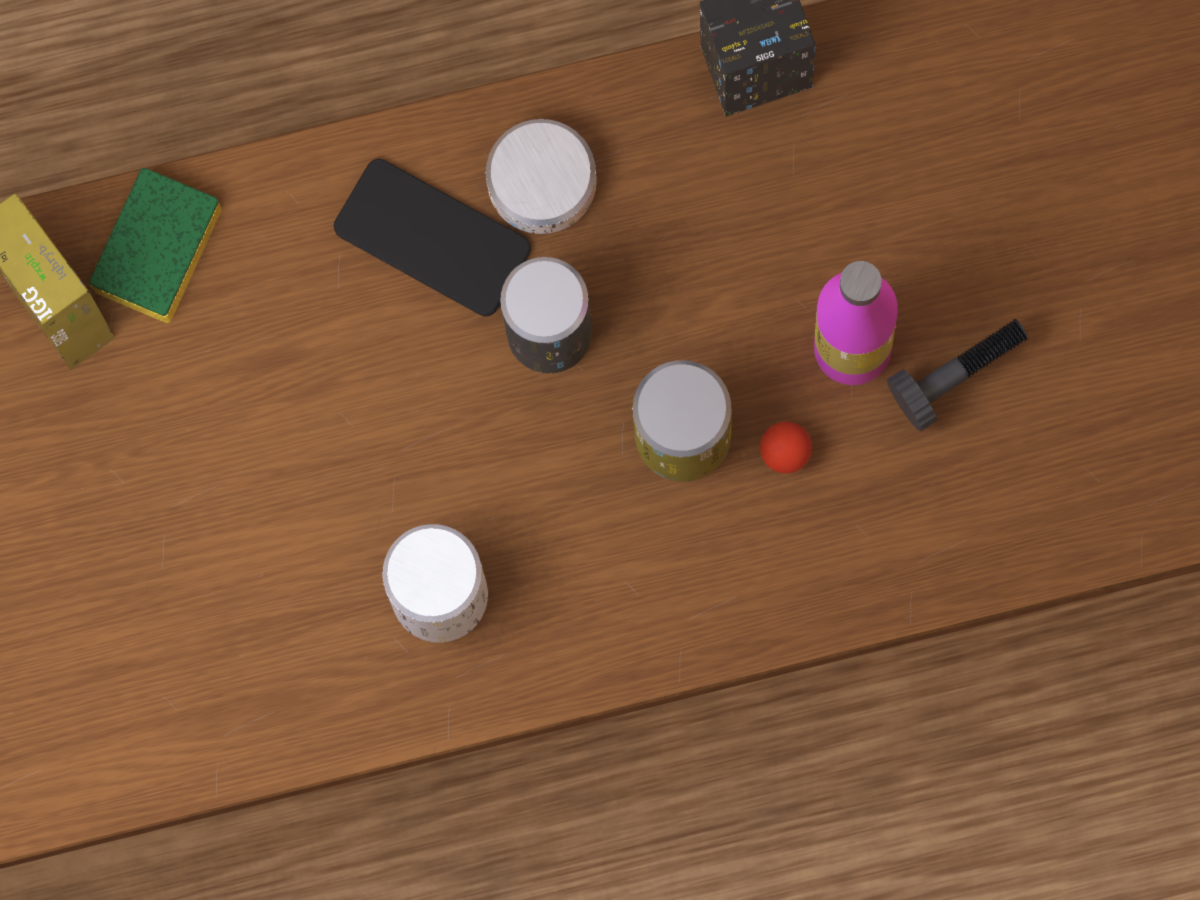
Seen from the camera, the sponge @ <155, 245> lies at a depth of 3.89 m.
The estimated distance from the sponge @ <155, 245> to the bottle @ <855, 325> is 0.56 m.
The depth of the can @ <541, 176> is 3.89 m.
The camera is separated from the bottle @ <855, 325> by 3.73 m.
Seen from the camera, the spot at pixel <817, 861> lies at a depth of 4.59 m.
The real-world distance between the can @ <541, 176> and the spot at pixel <513, 11> is approximately 0.88 m.
